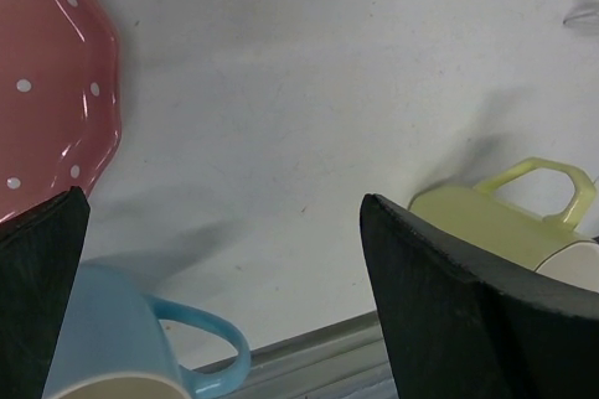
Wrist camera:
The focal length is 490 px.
### Mirror the photo across its vertical centre line. From the blue mug located at (156, 395), which way is the pale yellow-green mug located at (545, 245) now, left or right?
left

### If objects are stored in an array ordered by image column, with index 0 at the left, which gets the last index: the pale yellow-green mug located at (545, 245) or the blue mug located at (156, 395)?
the pale yellow-green mug

